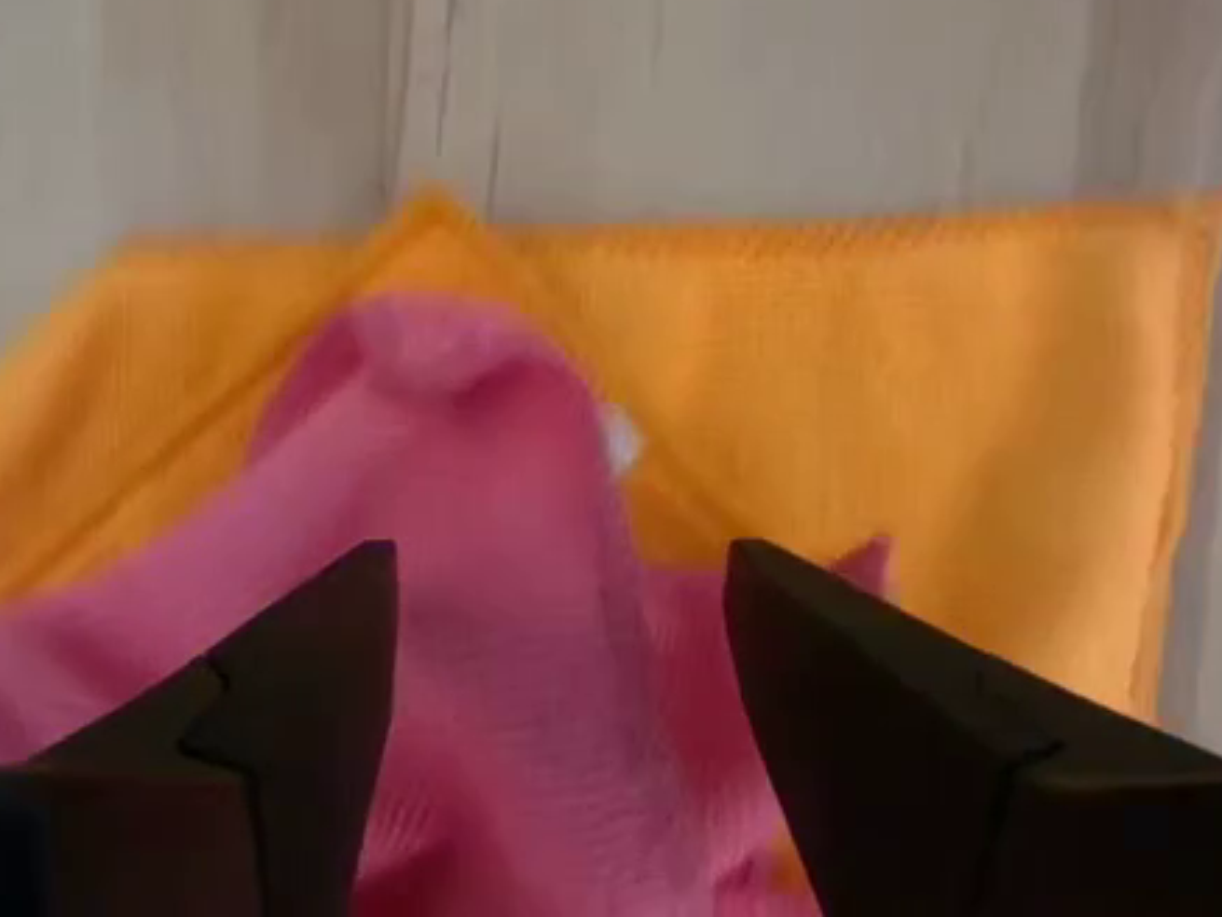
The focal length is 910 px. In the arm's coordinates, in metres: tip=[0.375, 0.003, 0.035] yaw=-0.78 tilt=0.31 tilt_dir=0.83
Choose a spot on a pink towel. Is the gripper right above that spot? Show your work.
Pink towel: at (440, 641)
Spot straight below the gripper: (580, 567)
Error right in the image ≈ -0.017 m
Error up in the image ≈ -0.010 m
Image right, in the arm's axes = (cos(yaw), sin(yaw)) = (cos(-0.78), sin(-0.78)) = (0.711, -0.703)
Image up, in the arm's axes = (-sin(yaw), cos(yaw)) = (0.703, 0.711)
Move = error right · image right + error up · image up = -0.017 · (0.711, -0.703) + (-0.010) · (0.703, 0.711) = (-0.019, 0.005) m
Goal = tip + move = (0.375, 0.003) + (-0.019, 0.005) = (0.356, 0.008) m
Distance to move = √((-0.019)² + 0.005²) = 0.01965 m
Lined up (within 0.02 m)? 0.01965 < 0.02, so yes
